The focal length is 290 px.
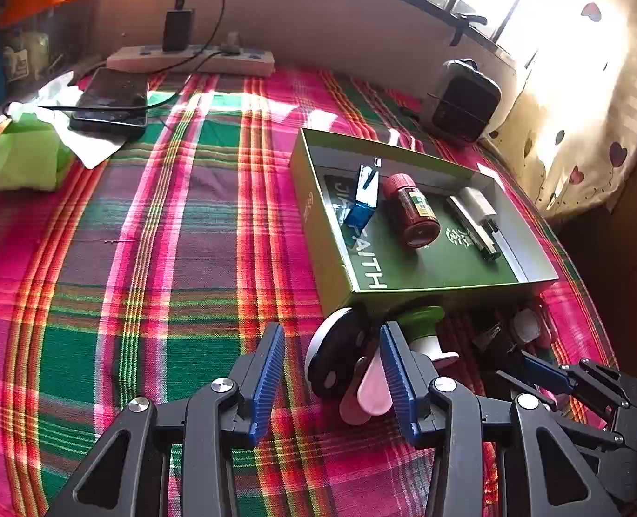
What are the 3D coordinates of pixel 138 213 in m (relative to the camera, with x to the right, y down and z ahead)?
(-0.117, -0.029, 0.158)

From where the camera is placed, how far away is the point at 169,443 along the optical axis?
0.064 meters

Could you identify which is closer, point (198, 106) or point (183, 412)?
point (183, 412)

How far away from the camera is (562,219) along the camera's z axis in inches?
20.78

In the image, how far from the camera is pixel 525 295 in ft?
0.688

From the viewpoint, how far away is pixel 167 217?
0.538 feet

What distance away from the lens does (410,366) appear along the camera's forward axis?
8.7cm

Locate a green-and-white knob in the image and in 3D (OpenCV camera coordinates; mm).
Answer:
(424, 325), at (56, 36, 143)

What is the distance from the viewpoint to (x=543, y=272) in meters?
0.229

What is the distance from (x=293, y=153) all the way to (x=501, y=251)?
0.761 feet

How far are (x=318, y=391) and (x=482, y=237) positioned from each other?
0.708 feet

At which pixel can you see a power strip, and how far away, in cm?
[191,58], 29.3 cm

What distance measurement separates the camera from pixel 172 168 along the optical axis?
18.7 cm

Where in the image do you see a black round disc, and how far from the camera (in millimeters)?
[331, 354], 116 millimeters

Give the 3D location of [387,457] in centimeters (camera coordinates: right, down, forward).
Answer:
(3.4, 10.1, 11.6)

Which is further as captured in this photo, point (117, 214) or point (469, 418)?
point (117, 214)

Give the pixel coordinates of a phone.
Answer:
(111,100)

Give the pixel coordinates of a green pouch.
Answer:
[23, 163]

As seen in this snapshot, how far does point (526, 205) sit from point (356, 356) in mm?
439

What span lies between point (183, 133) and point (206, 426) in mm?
234

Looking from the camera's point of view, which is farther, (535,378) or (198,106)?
(198,106)

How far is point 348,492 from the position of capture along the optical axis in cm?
10.1
